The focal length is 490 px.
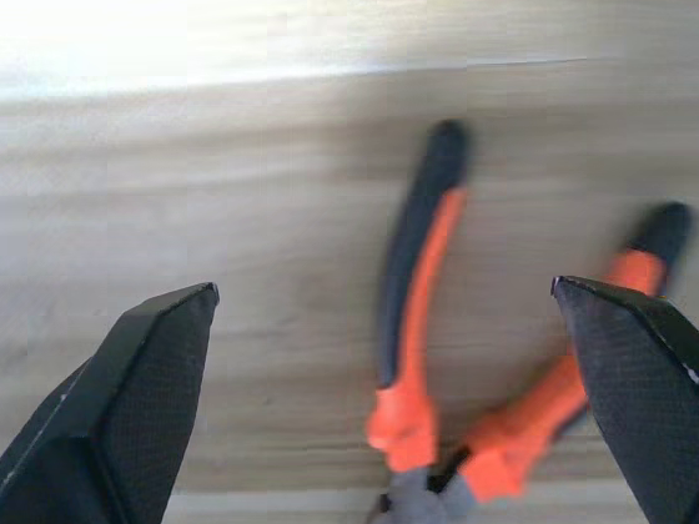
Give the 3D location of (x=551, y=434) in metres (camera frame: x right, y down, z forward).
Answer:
(0.066, 0.057, 0.161)

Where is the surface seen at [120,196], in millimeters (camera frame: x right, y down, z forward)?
(-72, -21, 152)

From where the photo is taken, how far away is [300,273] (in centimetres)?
15.8

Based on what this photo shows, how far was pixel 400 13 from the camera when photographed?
0.431 feet

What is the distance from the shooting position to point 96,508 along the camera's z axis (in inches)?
2.53

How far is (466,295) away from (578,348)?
0.199ft

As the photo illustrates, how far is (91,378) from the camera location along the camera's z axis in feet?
0.217

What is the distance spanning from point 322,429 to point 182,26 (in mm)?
139

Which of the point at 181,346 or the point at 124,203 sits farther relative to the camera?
the point at 124,203

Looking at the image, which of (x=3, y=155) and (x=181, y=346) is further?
(x=3, y=155)

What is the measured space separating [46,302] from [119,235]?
37 millimetres

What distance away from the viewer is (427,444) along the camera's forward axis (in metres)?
0.162

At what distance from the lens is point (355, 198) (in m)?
0.149

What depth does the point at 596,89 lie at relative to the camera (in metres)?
0.137

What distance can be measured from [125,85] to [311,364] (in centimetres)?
10.6

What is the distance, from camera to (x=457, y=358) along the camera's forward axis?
0.167 m

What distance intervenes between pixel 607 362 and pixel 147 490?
78 millimetres

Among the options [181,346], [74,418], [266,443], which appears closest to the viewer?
[74,418]

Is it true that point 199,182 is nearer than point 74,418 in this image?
No

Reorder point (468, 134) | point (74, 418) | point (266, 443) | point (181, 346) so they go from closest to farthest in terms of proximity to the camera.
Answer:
point (74, 418) → point (181, 346) → point (468, 134) → point (266, 443)

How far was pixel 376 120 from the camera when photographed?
0.141 meters

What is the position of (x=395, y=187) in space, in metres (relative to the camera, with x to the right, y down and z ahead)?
(0.014, -0.022, 0.149)

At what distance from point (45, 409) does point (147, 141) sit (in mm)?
103
